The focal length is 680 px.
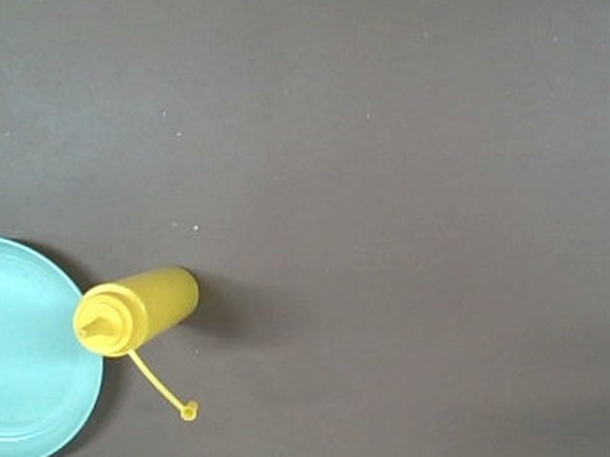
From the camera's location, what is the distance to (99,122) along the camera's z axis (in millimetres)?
573

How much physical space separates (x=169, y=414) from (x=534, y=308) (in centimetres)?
32.4

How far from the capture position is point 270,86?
0.56 meters

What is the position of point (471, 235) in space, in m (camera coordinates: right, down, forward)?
(0.137, 0.006, 0.547)

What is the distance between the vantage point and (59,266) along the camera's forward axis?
1.912 ft

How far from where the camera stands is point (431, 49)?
0.54m

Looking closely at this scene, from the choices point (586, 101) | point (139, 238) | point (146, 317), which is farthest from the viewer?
point (139, 238)

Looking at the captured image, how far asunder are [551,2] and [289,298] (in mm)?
317

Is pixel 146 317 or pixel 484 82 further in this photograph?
pixel 484 82

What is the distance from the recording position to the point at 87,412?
0.56m

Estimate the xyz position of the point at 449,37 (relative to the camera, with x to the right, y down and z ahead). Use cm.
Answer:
(11.6, -15.2, 54.2)

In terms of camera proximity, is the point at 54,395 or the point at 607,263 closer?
the point at 607,263

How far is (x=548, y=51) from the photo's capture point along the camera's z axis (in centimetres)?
53.5

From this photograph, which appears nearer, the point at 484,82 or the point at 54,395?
the point at 484,82

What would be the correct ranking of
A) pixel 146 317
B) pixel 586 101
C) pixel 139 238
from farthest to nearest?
pixel 139 238, pixel 586 101, pixel 146 317

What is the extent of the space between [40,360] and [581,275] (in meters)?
0.46

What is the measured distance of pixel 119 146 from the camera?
57.3 centimetres

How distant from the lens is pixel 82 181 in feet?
1.89

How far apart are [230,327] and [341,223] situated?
12.9 centimetres

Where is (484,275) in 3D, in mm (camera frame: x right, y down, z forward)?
(148, 39, 547)

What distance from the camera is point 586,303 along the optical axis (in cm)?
54.0

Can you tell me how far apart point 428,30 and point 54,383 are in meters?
0.43
